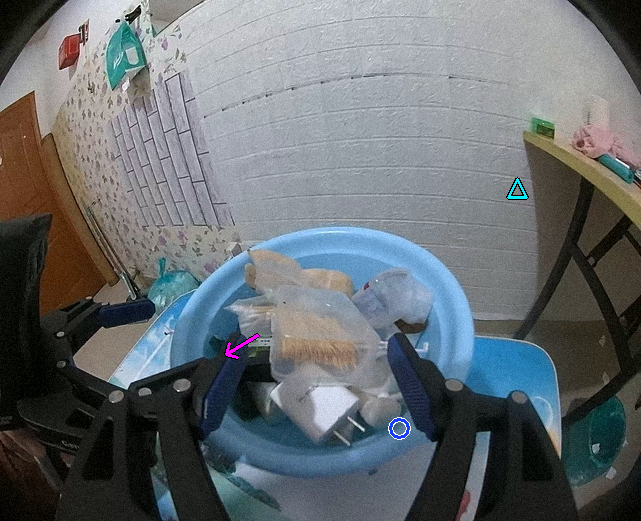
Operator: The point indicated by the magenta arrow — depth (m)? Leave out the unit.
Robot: 0.094
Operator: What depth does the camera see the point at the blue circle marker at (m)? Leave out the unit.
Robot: 0.111
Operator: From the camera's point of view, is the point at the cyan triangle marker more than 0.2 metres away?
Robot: Yes
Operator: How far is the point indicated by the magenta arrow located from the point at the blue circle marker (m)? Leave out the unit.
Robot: 0.100
